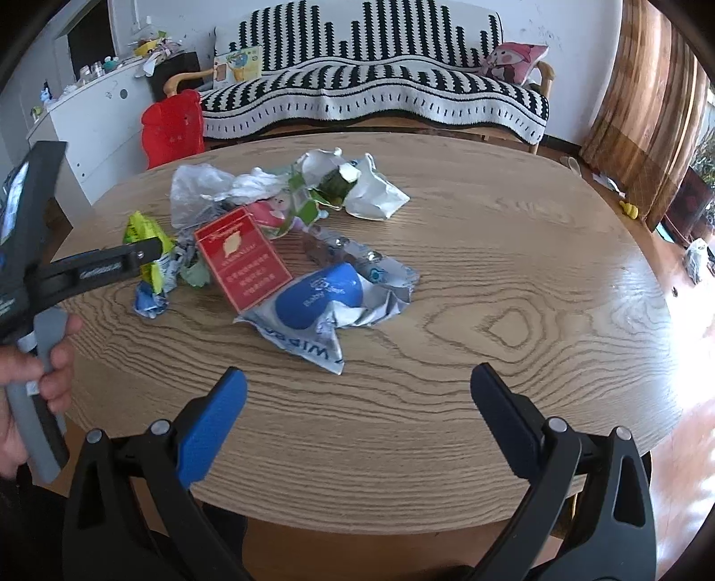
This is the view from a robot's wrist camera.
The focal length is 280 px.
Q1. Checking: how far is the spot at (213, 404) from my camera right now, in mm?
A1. about 78 mm

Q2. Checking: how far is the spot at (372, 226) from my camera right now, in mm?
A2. about 281 mm

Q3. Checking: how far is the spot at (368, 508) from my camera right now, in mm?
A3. about 134 mm

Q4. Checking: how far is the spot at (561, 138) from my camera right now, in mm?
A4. about 1415 mm

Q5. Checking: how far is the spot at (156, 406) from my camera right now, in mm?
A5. about 172 mm

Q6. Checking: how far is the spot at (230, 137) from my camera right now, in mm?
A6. about 906 mm

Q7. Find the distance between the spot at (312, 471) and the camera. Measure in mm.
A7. about 150 mm

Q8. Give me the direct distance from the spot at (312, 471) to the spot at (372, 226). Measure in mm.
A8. about 232 mm

